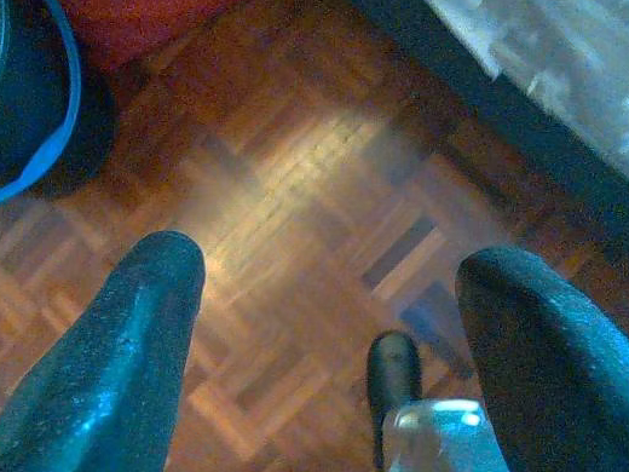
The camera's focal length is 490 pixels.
(1) how far away is the parquet floor @ (306, 168) from the camera in this shot
Answer in millimeters.
Solution: ~694 millimetres
(2) When you look at this photo, can you tell me which of the two, the spot at pixel (82, 234) or the spot at pixel (457, 18), is positioned farther away from the camera that took it?
Solution: The spot at pixel (82, 234)
(3) Camera distance of the spot at pixel (359, 36), in millimeters?
Solution: ~696 millimetres
(4) Give me the depth of the spot at pixel (595, 157). Answer in millimeters.
Solution: ~498 millimetres
(5) What depth would a depth sensor at the camera report for the spot at pixel (107, 357), in millimeters?
Solution: ~58 millimetres
(6) Estimate depth: the spot at pixel (410, 291). Answer in millimeters.
Solution: ~669 millimetres
